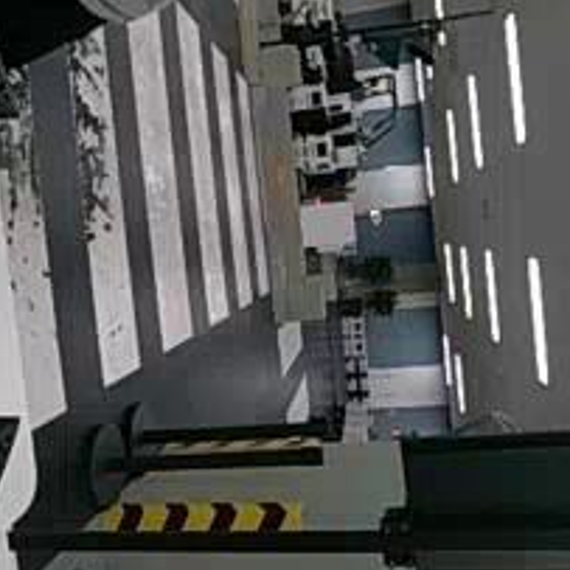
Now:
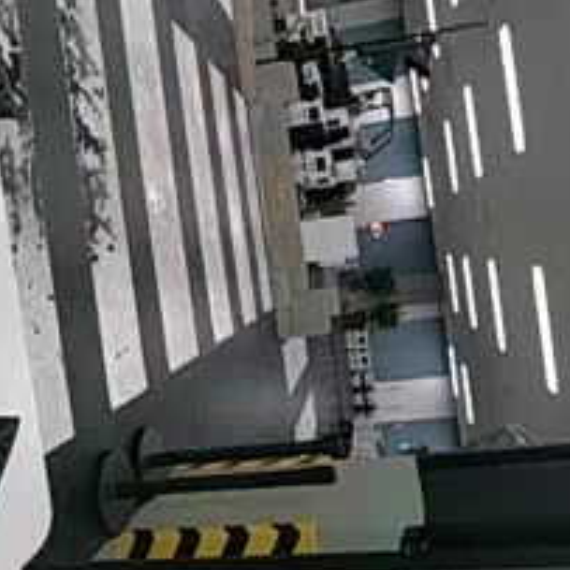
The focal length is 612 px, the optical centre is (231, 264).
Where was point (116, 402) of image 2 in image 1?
[109, 380]
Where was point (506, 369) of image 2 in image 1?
[499, 359]
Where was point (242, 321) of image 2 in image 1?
[238, 304]
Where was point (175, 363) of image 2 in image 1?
[169, 343]
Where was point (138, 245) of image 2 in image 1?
[136, 226]
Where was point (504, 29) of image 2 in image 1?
[509, 18]
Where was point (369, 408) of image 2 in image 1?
[362, 394]
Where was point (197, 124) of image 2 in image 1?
[199, 107]
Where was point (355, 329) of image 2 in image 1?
[351, 316]
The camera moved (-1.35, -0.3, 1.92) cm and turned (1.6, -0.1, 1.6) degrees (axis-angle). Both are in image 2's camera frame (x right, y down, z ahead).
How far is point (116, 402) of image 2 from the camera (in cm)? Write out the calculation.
Same point in image 1: (109, 380)
Lens distortion: small
Without the rotation = (109, 380) rotated by (-1.6, 0.1, -1.6) degrees = (113, 401)
Shift in x = 113 - 116 = -3 px, too small to triangulate
Depth by eye: about 258.2 cm
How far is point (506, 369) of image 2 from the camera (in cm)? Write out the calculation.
Same point in image 1: (499, 359)
Lens distortion: small
Without the rotation = (499, 359) rotated by (-1.6, 0.1, -1.6) degrees = (504, 369)
Shift in x = 504 - 506 = -2 px, too small to triangulate
Depth by eye: about 801.7 cm
